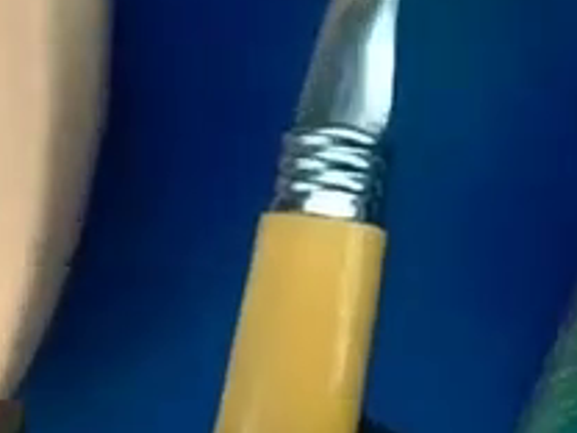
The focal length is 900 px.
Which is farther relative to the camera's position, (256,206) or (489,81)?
(256,206)

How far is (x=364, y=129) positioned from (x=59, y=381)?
0.370ft

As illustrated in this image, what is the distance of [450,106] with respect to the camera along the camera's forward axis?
0.125 m

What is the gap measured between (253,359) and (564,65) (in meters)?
0.055

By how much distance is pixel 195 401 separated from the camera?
0.163 metres

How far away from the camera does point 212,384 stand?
6.32 inches

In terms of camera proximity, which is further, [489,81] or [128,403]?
[128,403]

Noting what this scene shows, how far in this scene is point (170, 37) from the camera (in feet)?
0.470

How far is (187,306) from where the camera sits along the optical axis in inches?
6.22

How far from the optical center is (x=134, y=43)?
0.147 meters

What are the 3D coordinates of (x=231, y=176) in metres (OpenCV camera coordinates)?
(-0.010, -0.006, 0.145)

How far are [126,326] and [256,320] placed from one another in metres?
0.084

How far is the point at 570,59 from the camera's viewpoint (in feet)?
0.382

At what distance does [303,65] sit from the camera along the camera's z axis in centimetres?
13.3

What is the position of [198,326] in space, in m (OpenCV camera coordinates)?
(-0.016, 0.019, 0.158)

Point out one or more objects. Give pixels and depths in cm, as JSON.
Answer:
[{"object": "orange-handled spoon", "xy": [303, 376], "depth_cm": 8.7}]
